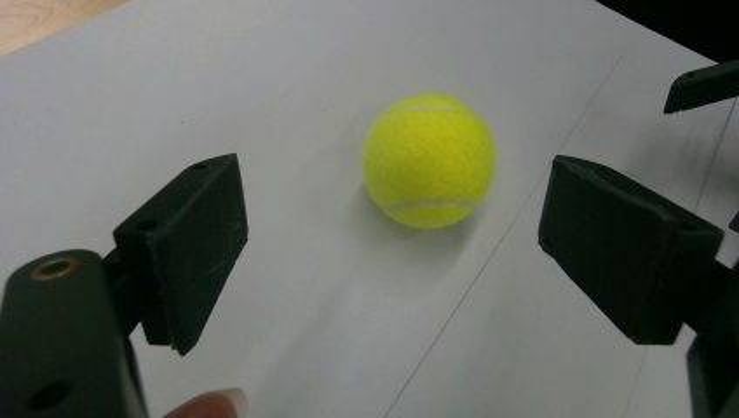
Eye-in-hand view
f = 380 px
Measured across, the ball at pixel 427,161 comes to 0.062 meters.
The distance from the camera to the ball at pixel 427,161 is 0.164 meters.
